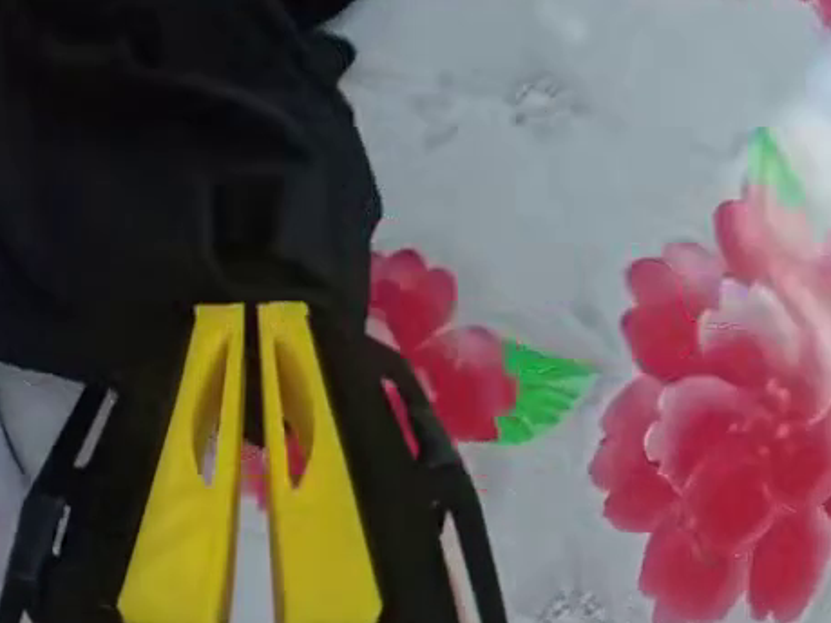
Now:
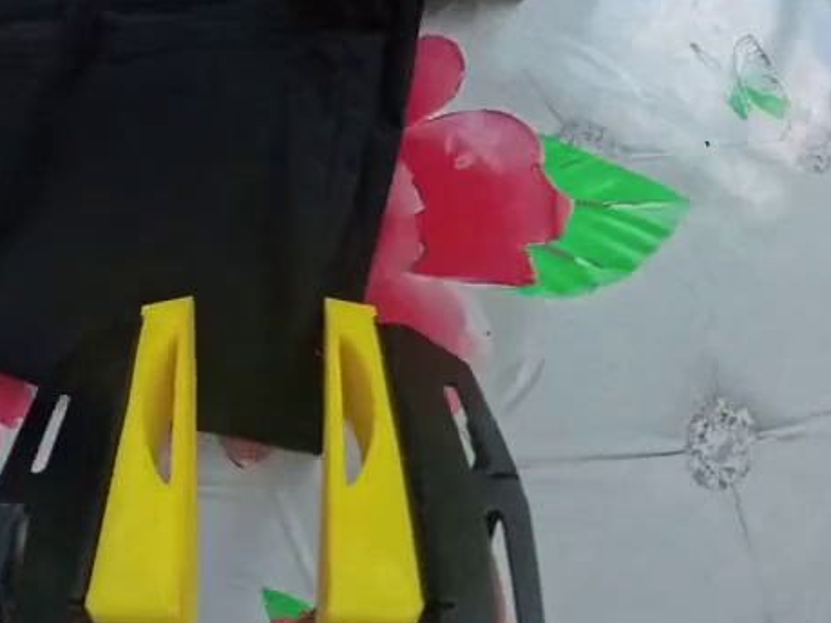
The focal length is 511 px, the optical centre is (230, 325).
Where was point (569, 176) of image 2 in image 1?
out of view
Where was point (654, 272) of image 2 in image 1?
out of view
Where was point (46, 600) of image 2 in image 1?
on the gripper
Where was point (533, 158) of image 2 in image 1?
out of view
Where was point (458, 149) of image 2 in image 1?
out of view
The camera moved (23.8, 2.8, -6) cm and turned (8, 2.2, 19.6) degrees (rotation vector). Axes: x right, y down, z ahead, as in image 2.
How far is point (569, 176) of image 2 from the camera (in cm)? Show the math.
Same point in image 1: out of view, so can't triangulate
Depth ≈ 18.4 cm
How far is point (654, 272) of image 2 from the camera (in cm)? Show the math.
Same point in image 1: out of view, so can't triangulate
Depth ≈ 16.7 cm
